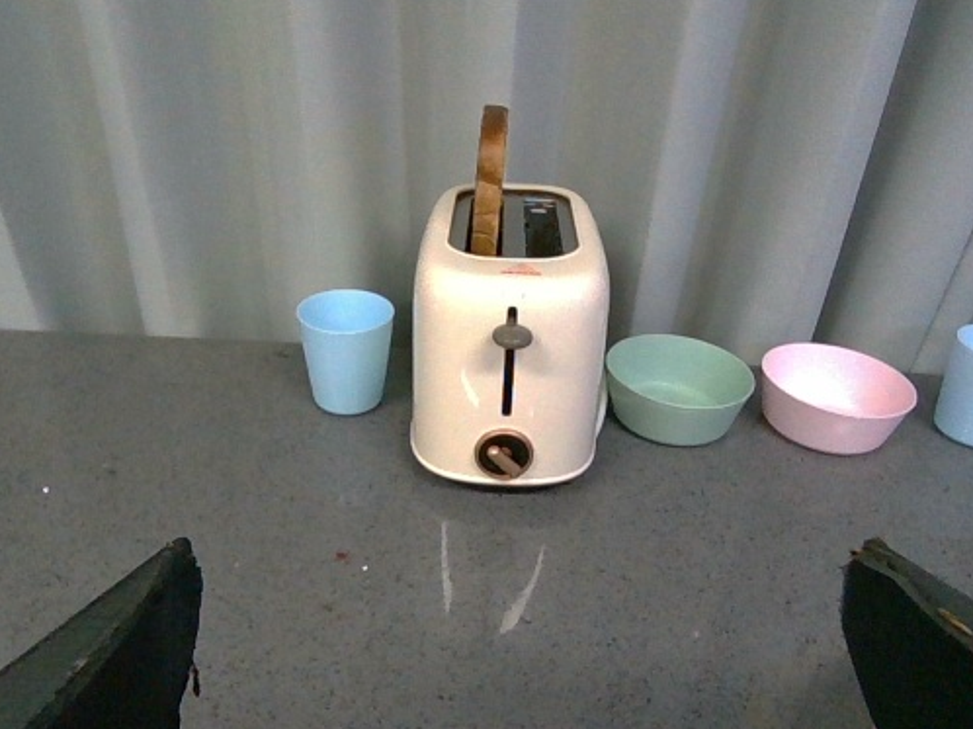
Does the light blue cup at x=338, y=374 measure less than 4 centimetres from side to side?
No.
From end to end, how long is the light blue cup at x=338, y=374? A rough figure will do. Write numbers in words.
Eleven centimetres.
